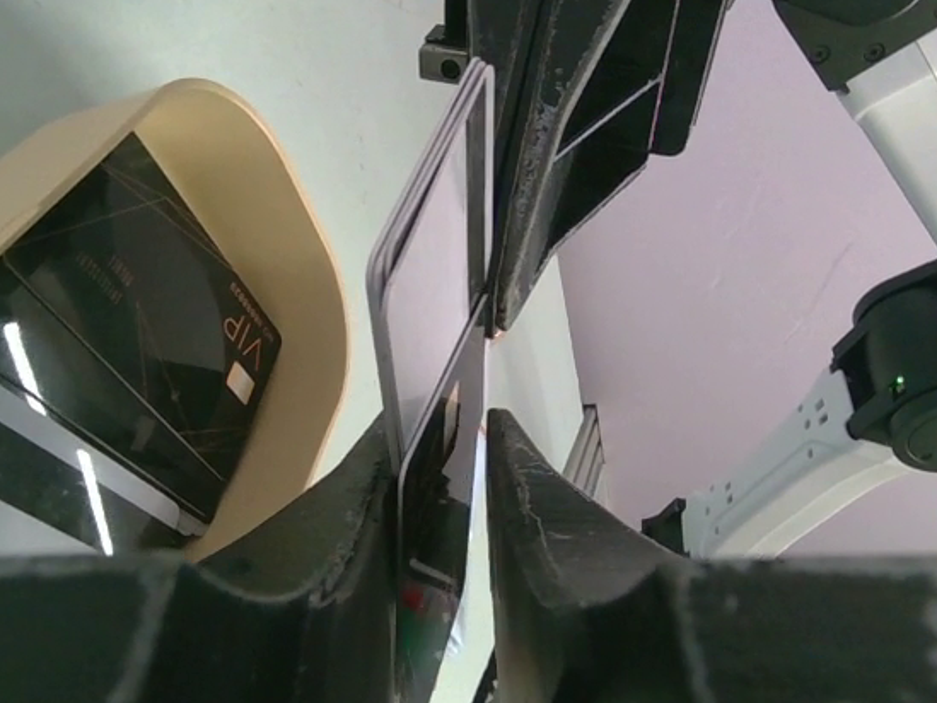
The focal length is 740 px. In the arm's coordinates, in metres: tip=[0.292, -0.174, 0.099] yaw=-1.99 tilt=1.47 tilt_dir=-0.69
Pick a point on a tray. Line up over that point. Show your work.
Tray: pixel (301, 244)
Going straight down, the gripper lands at: (149, 454)
Gap right in the image ≈ 0.029 m
Gap up in the image ≈ 0.069 m
Image right, in the arm's axes = (cos(yaw), sin(yaw)) = (cos(-1.99), sin(-1.99)) = (-0.407, -0.913)
Image up, in the arm's axes = (-sin(yaw), cos(yaw)) = (0.913, -0.407)
Move = gap right * image right + gap up * image up = 0.029 * (-0.407, -0.913) + 0.069 * (0.913, -0.407) = (0.051, -0.055) m
Goal = tip + move = (0.292, -0.174) + (0.051, -0.055) = (0.343, -0.229) m
Distance to move = sqrt(0.051^2 + (-0.055)^2) = 0.075 m
Lined up before moving (within 0.02 m)? 0.075 >= 0.02, so no
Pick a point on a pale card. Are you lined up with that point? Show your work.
Pale card: pixel (429, 289)
Going straight down, the gripper lands at: (149, 454)
Gap right in the image ≈ -0.045 m (as if seen from straight overhead; perspective puts the point's pixel right of the landing spot)
Gap up in the image ≈ 0.006 m
Image right, in the arm's axes = (cos(yaw), sin(yaw)) = (cos(-1.99), sin(-1.99)) = (-0.407, -0.913)
Image up, in the arm's axes = (-sin(yaw), cos(yaw)) = (0.913, -0.407)
Move = gap right * image right + gap up * image up = -0.045 * (-0.407, -0.913) + 0.006 * (0.913, -0.407) = (0.024, 0.039) m
Goal = tip + move = (0.292, -0.174) + (0.024, 0.039) = (0.316, -0.135) m
Distance to move = sqrt(0.024^2 + 0.039^2) = 0.046 m
Lined up (within 0.02 m)? 0.046 >= 0.02, so no
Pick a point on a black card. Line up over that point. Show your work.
Black card: pixel (130, 331)
Going straight down, the gripper lands at: (149, 454)
Gap right in the image ≈ -0.014 m
Gap up in the image ≈ 0.026 m
Image right, in the arm's axes = (cos(yaw), sin(yaw)) = (cos(-1.99), sin(-1.99)) = (-0.407, -0.913)
Image up, in the arm's axes = (-sin(yaw), cos(yaw)) = (0.913, -0.407)
Move = gap right * image right + gap up * image up = -0.014 * (-0.407, -0.913) + 0.026 * (0.913, -0.407) = (0.029, 0.002) m
Goal = tip + move = (0.292, -0.174) + (0.029, 0.002) = (0.321, -0.172) m
Distance to move = sqrt(0.029^2 + 0.002^2) = 0.029 m
Lined up before moving (within 0.02 m)? 0.029 >= 0.02, so no
